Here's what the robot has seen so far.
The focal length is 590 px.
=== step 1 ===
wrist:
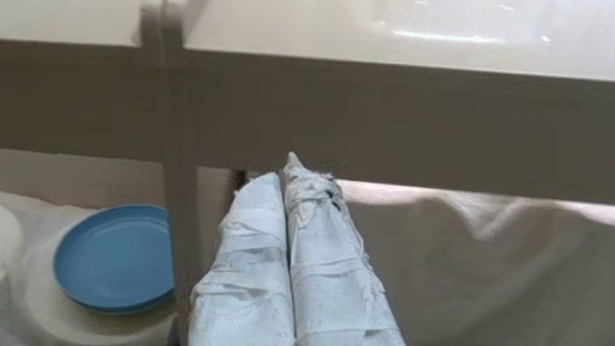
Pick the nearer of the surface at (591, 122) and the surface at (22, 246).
surface at (591, 122)

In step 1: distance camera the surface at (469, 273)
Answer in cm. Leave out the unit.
64

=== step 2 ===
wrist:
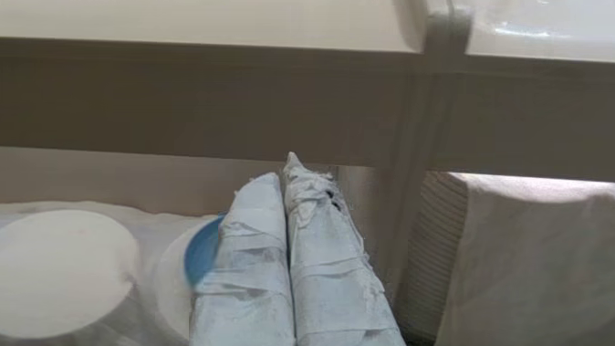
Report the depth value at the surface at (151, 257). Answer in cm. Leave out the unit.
79

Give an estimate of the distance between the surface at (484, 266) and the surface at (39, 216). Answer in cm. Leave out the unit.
61

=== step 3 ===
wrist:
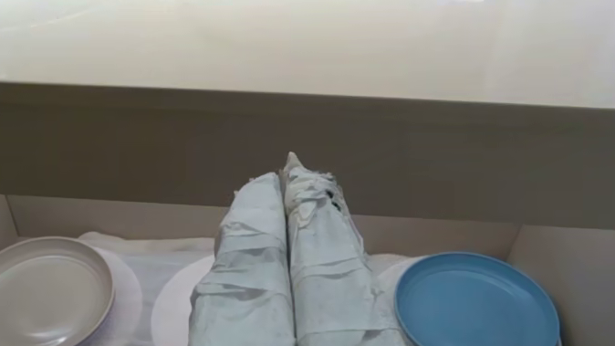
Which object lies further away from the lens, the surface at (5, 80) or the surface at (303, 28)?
surface at (303, 28)

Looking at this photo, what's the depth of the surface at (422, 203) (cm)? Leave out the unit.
42

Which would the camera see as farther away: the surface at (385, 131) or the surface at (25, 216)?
surface at (25, 216)

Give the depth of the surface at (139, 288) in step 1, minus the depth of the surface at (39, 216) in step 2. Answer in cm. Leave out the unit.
-11

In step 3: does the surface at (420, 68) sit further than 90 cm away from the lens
No.

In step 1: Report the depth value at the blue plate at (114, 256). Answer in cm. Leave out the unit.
77

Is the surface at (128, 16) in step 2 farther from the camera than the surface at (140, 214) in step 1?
No.

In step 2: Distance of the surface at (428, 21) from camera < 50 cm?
Yes.

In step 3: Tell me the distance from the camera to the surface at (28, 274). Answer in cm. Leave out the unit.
73

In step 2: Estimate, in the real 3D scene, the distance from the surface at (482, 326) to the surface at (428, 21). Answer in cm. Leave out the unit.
44

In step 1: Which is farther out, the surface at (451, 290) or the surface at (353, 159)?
surface at (451, 290)

